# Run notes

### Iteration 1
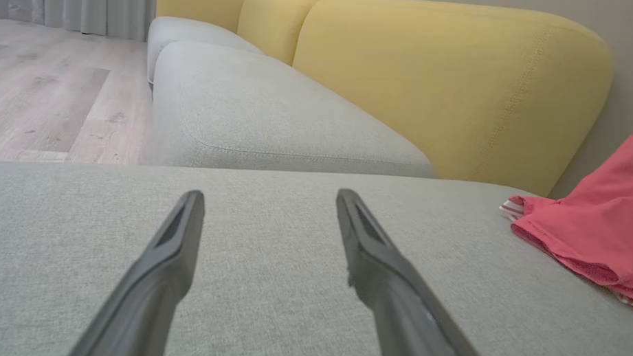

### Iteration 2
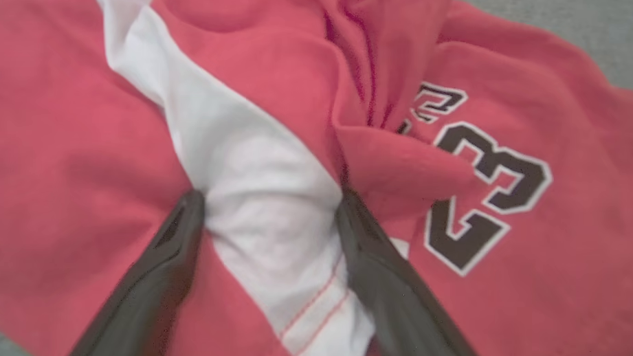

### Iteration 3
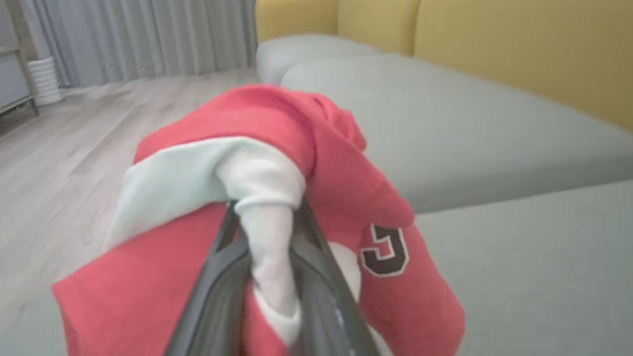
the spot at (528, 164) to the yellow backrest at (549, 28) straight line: 20.3 inches
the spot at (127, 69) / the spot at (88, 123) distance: 56.6 inches
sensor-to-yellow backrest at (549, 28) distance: 34.8 inches
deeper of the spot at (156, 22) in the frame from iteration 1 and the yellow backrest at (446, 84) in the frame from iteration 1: The spot at (156, 22) in the frame from iteration 1
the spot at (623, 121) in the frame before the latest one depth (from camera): 4.0 inches
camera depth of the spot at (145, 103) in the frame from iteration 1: 60.1 inches
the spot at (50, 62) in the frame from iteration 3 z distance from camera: 91.5 inches
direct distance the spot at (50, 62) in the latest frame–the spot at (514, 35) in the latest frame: 117.6 inches
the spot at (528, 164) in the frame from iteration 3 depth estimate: 22.9 inches
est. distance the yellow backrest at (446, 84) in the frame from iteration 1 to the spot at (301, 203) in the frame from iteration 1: 24.2 inches
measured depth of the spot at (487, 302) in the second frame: 3.4 inches
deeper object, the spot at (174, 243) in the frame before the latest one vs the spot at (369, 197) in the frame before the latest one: The spot at (369, 197) in the frame before the latest one
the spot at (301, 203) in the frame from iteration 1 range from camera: 13.0 inches
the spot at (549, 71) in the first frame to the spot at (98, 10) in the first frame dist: 132.8 inches
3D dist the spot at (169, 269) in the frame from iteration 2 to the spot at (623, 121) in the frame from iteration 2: 4.9 inches
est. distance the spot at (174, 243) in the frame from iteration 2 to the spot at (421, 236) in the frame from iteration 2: 2.5 inches
